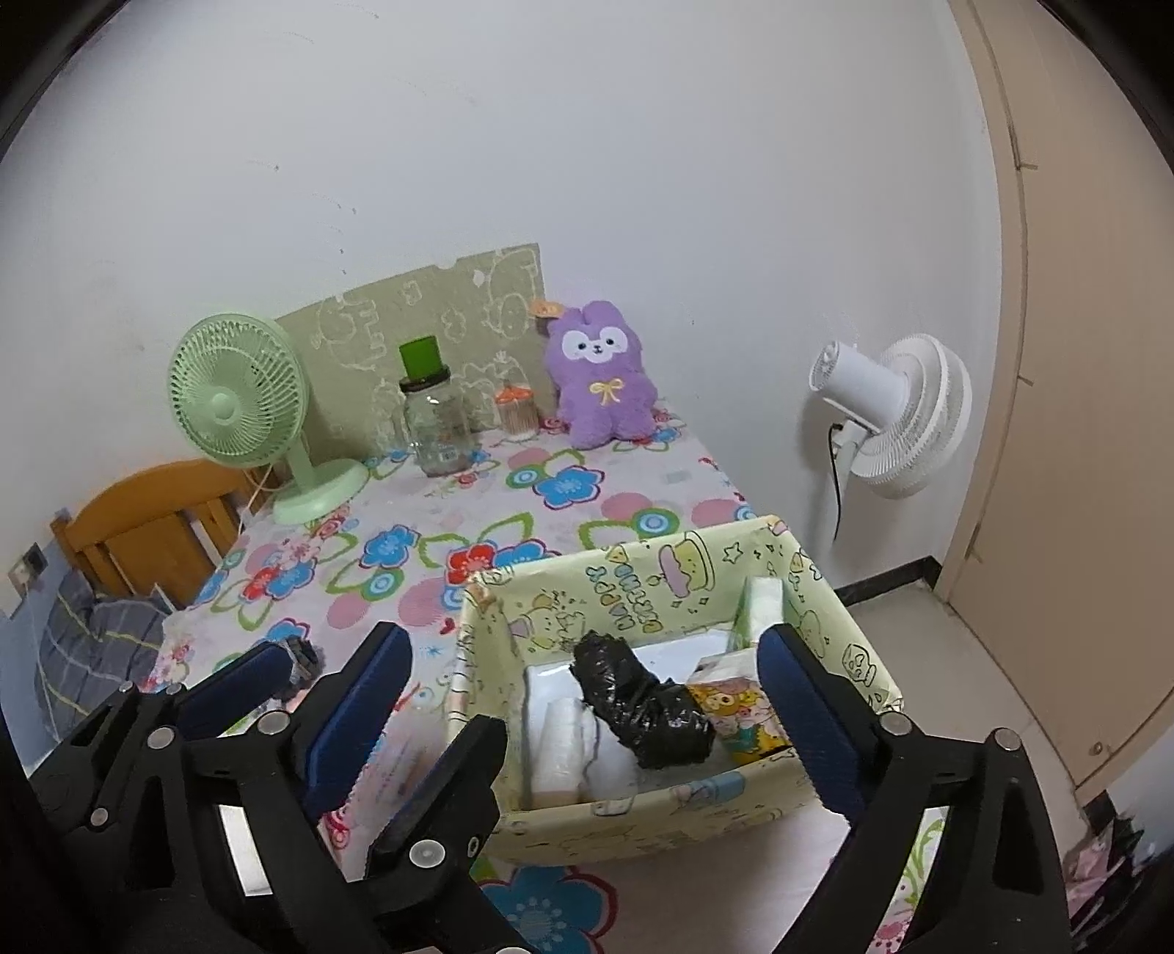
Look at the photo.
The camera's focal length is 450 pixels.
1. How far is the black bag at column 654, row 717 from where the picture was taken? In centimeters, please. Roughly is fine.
23 cm
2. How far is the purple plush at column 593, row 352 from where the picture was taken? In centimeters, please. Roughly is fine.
58 cm
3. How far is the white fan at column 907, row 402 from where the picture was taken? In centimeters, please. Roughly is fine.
56 cm
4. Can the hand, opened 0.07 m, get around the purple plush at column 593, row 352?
nope
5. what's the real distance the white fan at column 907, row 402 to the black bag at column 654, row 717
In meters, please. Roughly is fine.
0.63 m
